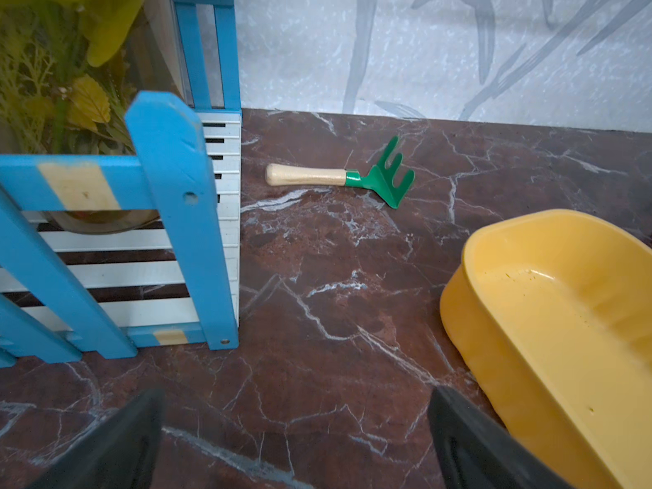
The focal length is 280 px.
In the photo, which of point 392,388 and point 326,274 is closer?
point 392,388

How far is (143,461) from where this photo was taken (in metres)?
0.08

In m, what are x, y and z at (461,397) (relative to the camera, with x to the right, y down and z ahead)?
(0.040, 0.043, 0.090)

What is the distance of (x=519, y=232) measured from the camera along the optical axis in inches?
9.41

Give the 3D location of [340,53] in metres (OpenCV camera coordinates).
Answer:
(0.018, -0.258, 0.406)

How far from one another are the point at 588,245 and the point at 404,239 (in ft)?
0.46

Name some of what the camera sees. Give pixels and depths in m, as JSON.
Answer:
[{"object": "empty yellow tray", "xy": [570, 324], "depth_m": 0.262}, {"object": "small green rake", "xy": [352, 177], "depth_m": 0.318}]

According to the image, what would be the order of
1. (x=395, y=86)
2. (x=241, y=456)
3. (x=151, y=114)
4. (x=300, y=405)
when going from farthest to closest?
(x=395, y=86) > (x=300, y=405) > (x=241, y=456) > (x=151, y=114)

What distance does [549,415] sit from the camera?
0.16 m

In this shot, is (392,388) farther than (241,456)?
Yes

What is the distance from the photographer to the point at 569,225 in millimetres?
249

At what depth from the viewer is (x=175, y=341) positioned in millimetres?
189

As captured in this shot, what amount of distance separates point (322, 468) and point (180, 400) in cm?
9.9

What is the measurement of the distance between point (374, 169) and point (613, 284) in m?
0.23

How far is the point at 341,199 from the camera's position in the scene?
31.7 cm

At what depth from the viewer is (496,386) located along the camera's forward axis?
0.19 m

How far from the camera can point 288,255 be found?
259 mm

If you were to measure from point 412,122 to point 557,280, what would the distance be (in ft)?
0.91
